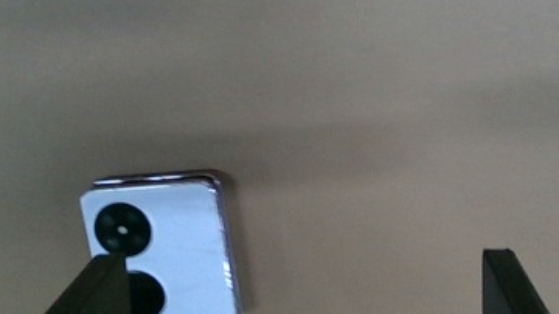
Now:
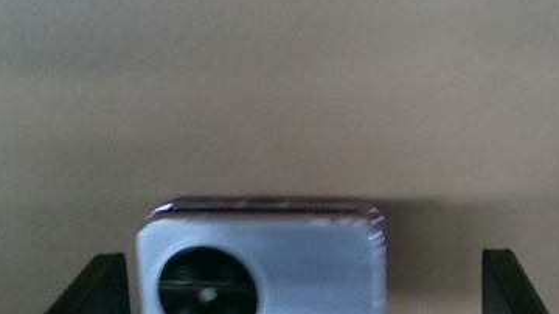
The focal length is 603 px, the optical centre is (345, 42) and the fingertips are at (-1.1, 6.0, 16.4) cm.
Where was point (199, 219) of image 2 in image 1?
[116, 188]
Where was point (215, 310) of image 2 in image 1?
[128, 238]
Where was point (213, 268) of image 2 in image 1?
[123, 214]
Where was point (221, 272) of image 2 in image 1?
[128, 216]
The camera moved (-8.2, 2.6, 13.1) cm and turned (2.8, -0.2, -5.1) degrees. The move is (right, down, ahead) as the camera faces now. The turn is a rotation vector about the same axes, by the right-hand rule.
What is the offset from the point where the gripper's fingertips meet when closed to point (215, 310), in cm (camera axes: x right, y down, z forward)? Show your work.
In image 1: (128, 238)
Lens distortion: small
Without the rotation = (128, 238) rotated by (-2.8, 0.2, 5.1) degrees = (109, 250)
Shift in x = 109 - 215 = -106 px
Pixels from centre = 109 - 345 = -236 px
Depth = (focal length × move right - pixels from centre × move ahead) / shift = (603 × (-8.2) - (-236) × 13.1) / (-106) = (-4944.6 - (-3091.6)) / (-106) = -1853 / (-106) = 17.5 cm
Right of the camera = (x - centre x) × depth / focal length = (215 - 345) × 17.5 / 603 = -3.8 cm
Down from the camera = (y - centre y) × depth / focal length = (310 - 42) × 17.5 / 603 = 7.8 cm
Offset = (right, down, depth) - fingertips = (-3.8, 7.8, 17.5) - (-1.1, 6.0, 16.4) = (-2.7, 1.8, 1.1) cm
Is that point where the fingertips would close? no
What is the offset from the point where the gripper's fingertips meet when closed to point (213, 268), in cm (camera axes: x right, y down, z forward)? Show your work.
In image 1: (123, 214)
Lens distortion: small
Without the rotation = (123, 214) rotated by (-2.8, 0.2, 5.1) degrees = (106, 225)
Shift in x = 106 - 213 = -107 px
Pixels from centre = 106 - 345 = -239 px
Depth = (focal length × move right - pixels from centre × move ahead) / shift = (603 × (-8.2) - (-239) × 13.1) / (-107) = (-4944.6 - (-3130.9)) / (-107) = -1813.7 / (-107) = 17.0 cm
Right of the camera = (x - centre x) × depth / focal length = (213 - 345) × 17.0 / 603 = -3.7 cm
Down from the camera = (y - centre y) × depth / focal length = (268 - 42) × 17.0 / 603 = 6.4 cm
Offset = (right, down, depth) - fingertips = (-3.7, 6.4, 17.0) - (-1.1, 6.0, 16.4) = (-2.6, 0.4, 0.6) cm
Is that point where the fingertips would close? maybe
